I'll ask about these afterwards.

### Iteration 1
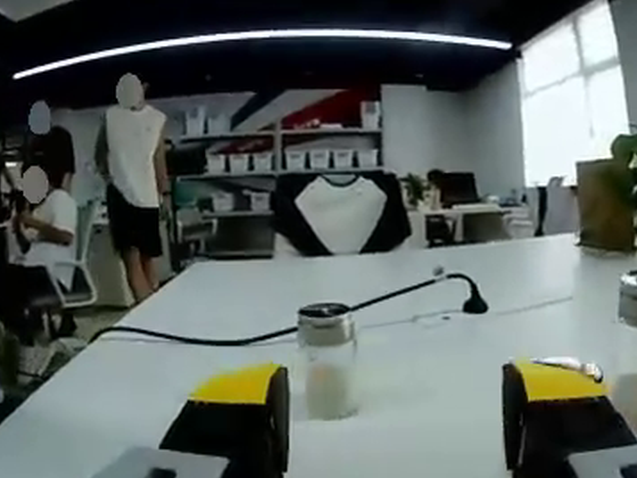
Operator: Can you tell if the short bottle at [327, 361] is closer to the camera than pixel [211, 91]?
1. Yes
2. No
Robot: 1. Yes
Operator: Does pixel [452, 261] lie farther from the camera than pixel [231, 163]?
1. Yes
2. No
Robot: 2. No
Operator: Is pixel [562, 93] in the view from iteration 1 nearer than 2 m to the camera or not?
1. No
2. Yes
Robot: 1. No

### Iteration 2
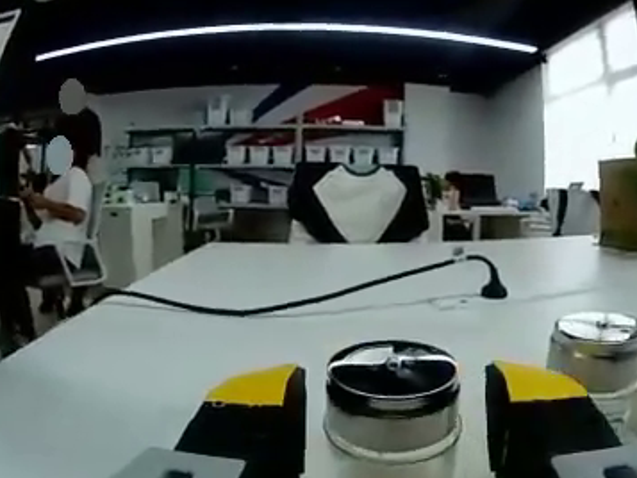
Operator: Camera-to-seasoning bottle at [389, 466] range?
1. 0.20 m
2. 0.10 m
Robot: 2. 0.10 m
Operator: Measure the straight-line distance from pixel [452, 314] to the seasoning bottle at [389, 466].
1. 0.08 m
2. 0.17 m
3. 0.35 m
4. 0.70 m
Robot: 3. 0.35 m
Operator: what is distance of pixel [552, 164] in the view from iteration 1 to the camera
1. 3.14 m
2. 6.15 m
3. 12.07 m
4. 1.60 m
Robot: 1. 3.14 m
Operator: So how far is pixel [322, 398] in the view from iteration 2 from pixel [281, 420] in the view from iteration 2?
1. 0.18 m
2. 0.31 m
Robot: 1. 0.18 m
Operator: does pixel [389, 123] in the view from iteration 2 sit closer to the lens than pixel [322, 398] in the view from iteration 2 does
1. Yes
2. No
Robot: 2. No
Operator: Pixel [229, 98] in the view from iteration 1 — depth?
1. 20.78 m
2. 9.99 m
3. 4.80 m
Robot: 3. 4.80 m
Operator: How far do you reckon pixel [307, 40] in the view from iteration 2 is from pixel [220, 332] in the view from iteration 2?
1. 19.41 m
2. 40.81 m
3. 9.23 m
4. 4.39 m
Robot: 4. 4.39 m
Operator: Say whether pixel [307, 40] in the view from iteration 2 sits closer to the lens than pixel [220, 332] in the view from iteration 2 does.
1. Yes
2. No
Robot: 2. No
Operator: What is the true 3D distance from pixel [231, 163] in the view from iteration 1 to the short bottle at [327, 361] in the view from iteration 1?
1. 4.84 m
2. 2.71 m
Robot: 1. 4.84 m
